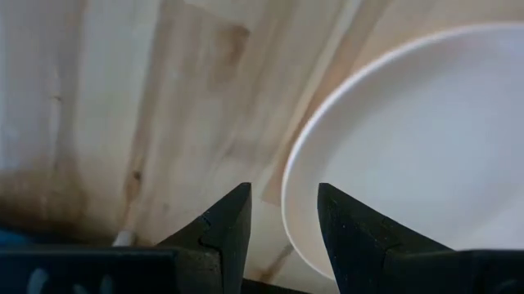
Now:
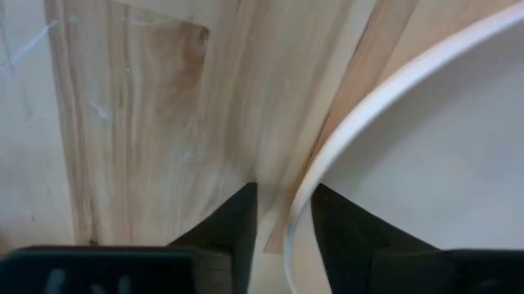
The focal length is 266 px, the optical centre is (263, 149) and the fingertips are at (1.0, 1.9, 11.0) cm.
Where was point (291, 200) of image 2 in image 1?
[288, 154]
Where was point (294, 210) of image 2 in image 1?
[290, 160]
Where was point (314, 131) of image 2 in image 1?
[304, 108]
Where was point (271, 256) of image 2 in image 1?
[269, 206]
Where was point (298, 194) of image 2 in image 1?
[293, 150]
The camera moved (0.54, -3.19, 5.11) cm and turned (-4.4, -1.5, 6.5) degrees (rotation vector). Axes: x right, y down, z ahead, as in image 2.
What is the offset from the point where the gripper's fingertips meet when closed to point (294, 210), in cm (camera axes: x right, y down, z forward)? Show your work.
In image 1: (290, 160)
Lens distortion: small
With the camera's turn undone = (290, 160) rotated by (4.4, 1.5, -6.5) degrees = (297, 136)
Disparity in y = 136 - 210 = -74 px
Pixels from centre = 136 - 149 = -13 px
Depth = (focal length * move down - pixels from centre * move ahead) / disparity = (266 * (-3.19) - (-13) * 5.11) / (-74) = (-848.54 - (-66.43)) / (-74) = -782.11 / (-74) = 10.6 cm
Right of the camera = (x - centre x) * depth / focal length = (294 - 263) * 10.6 / 266 = 1.2 cm
Down from the camera = (y - centre y) * depth / focal length = (210 - 149) * 10.6 / 266 = 2.4 cm
From the fingertips = (right, down, depth) - fingertips = (1.2, 2.4, 10.6) - (1.0, 1.9, 11.0) = (0.2, 0.5, -0.4) cm
Between the fingers? yes
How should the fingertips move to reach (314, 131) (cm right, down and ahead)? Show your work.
In image 1: (304, 108)
Lens distortion: small
With the camera's turn undone = (304, 108) rotated by (4.4, 1.5, -6.5) degrees = (306, 82)
Disparity in y = 82 - 131 = -49 px
Pixels from centre = 82 - 149 = -67 px
Depth = (focal length * move down - pixels from centre * move ahead) / disparity = (266 * (-3.19) - (-67) * 5.11) / (-49) = (-848.54 - (-342.37)) / (-49) = -506.17 / (-49) = 10.3 cm
Right of the camera = (x - centre x) * depth / focal length = (314 - 263) * 10.3 / 266 = 2.0 cm
Down from the camera = (y - centre y) * depth / focal length = (131 - 149) * 10.3 / 266 = -0.7 cm
From the fingertips = (right, down, depth) - fingertips = (2.0, -0.7, 10.3) - (1.0, 1.9, 11.0) = (1.0, -2.6, -0.7) cm
Between the fingers? no
